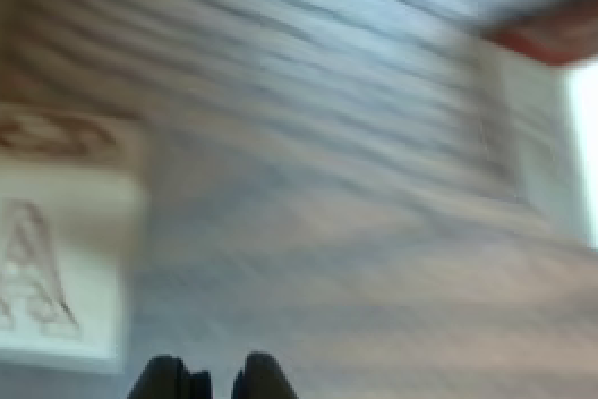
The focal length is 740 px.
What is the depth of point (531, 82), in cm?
11.3
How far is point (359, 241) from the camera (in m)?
0.139
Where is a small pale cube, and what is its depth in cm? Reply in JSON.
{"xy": [30, 171], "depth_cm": 10.0}
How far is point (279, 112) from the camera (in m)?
0.131
